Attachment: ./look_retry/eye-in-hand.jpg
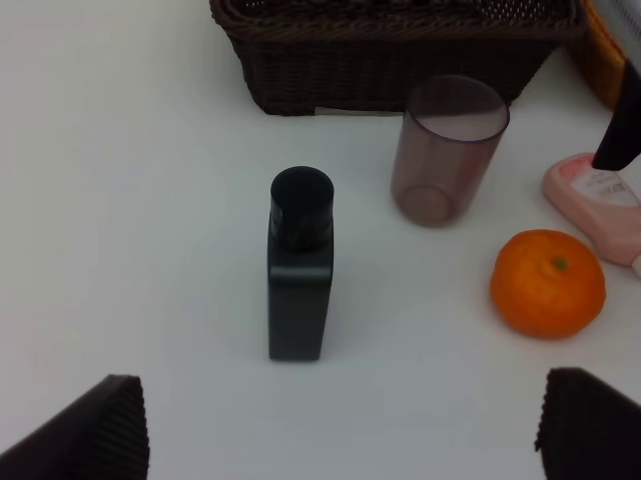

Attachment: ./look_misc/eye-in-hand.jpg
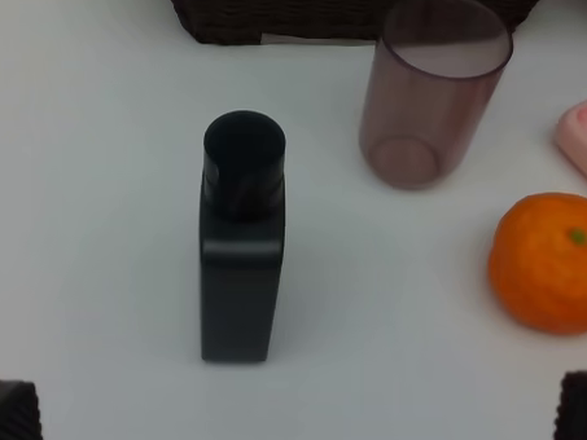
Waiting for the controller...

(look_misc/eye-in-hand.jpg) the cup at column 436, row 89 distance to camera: 38.8cm
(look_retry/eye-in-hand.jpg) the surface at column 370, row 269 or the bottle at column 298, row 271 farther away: The surface at column 370, row 269
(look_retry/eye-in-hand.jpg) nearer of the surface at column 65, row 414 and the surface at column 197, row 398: The surface at column 65, row 414
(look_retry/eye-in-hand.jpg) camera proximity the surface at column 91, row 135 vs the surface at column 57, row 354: The surface at column 57, row 354
